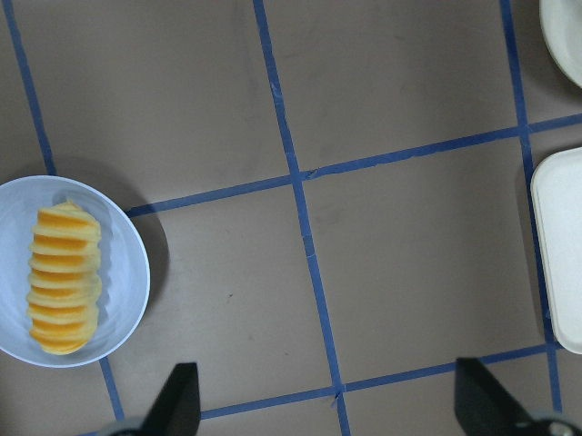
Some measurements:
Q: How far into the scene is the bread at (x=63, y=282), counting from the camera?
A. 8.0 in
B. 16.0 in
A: B
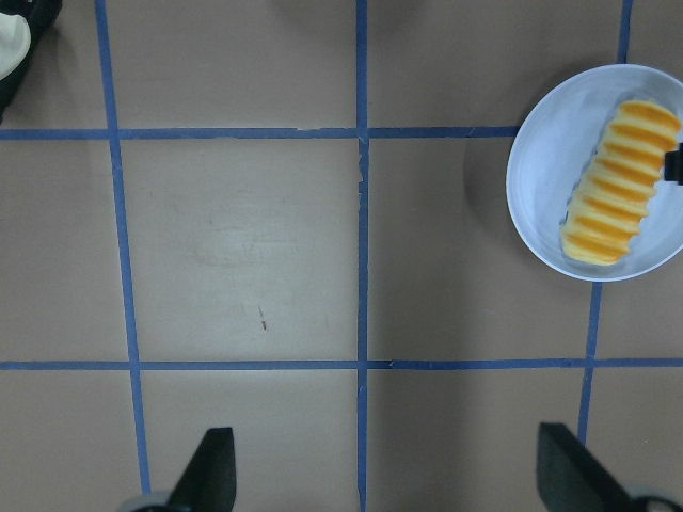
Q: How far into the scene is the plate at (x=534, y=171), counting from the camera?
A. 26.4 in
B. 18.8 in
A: B
